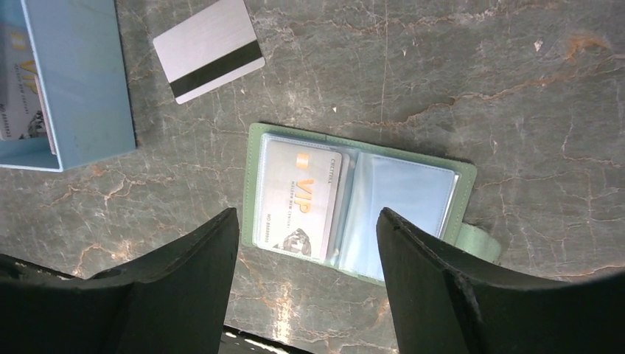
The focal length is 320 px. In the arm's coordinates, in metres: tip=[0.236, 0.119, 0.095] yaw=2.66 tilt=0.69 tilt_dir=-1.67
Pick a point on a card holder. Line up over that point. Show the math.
Card holder: at (405, 199)
Spot straight below the gripper: (342, 175)
Error right in the image ≈ 0.043 m
Error up in the image ≈ -0.014 m
Image right, in the arm's axes = (cos(yaw), sin(yaw)) = (cos(2.66), sin(2.66)) = (-0.886, 0.463)
Image up, in the arm's axes = (-sin(yaw), cos(yaw)) = (-0.463, -0.886)
Move = error right × image right + error up × image up = 0.043 × (-0.886, 0.463) + (-0.014) × (-0.463, -0.886) = (-0.032, 0.032) m
New position = tip + move = (0.236, 0.119) + (-0.032, 0.032) = (0.204, 0.151) m
Length of the move = √((-0.032)² + 0.032²) = 0.045 m
Lined up already (within 0.02 m)? 0.045 ≥ 0.02, so no
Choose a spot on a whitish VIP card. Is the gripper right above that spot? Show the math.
Whitish VIP card: at (298, 199)
Spot straight below the gripper: (342, 175)
Error right in the image ≈ -0.032 m
Error up in the image ≈ -0.020 m
Image right, in the arm's axes = (cos(yaw), sin(yaw)) = (cos(2.66), sin(2.66)) = (-0.886, 0.463)
Image up, in the arm's axes = (-sin(yaw), cos(yaw)) = (-0.463, -0.886)
Move = error right × image right + error up × image up = -0.032 × (-0.886, 0.463) + (-0.020) × (-0.463, -0.886) = (0.038, 0.003) m
New position = tip + move = (0.236, 0.119) + (0.038, 0.003) = (0.274, 0.122) m
Length of the move = √(0.038² + 0.003²) = 0.038 m
Lined up (within 0.02 m)? 0.038 ≥ 0.02, so no
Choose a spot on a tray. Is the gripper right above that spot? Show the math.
Tray: at (81, 81)
Spot straight below the gripper: (342, 175)
Error right in the image ≈ -0.184 m
Error up in the image ≈ 0.065 m
Image right, in the arm's axes = (cos(yaw), sin(yaw)) = (cos(2.66), sin(2.66)) = (-0.886, 0.463)
Image up, in the arm's axes = (-sin(yaw), cos(yaw)) = (-0.463, -0.886)
Move = error right × image right + error up × image up = -0.184 × (-0.886, 0.463) + 0.065 × (-0.463, -0.886) = (0.133, -0.143) m
New position = tip + move = (0.236, 0.119) + (0.133, -0.143) = (0.369, -0.024) m
Length of the move = √(0.133² + (-0.143)²) = 0.195 m
Lined up (within 0.02 m)? 0.195 ≥ 0.02, so no
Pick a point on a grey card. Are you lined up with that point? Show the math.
Grey card: at (208, 48)
Spot straight below the gripper: (342, 175)
Error right in the image ≈ -0.105 m
Error up in the image ≈ 0.089 m
Image right, in the arm's axes = (cos(yaw), sin(yaw)) = (cos(2.66), sin(2.66)) = (-0.886, 0.463)
Image up, in the arm's axes = (-sin(yaw), cos(yaw)) = (-0.463, -0.886)
Move = error right × image right + error up × image up = -0.105 × (-0.886, 0.463) + 0.089 × (-0.463, -0.886) = (0.052, -0.127) m
New position = tip + move = (0.236, 0.119) + (0.052, -0.127) = (0.288, -0.008) m
Length of the move = √(0.052² + (-0.127)²) = 0.137 m
Lined up (within 0.02 m)? 0.137 ≥ 0.02, so no
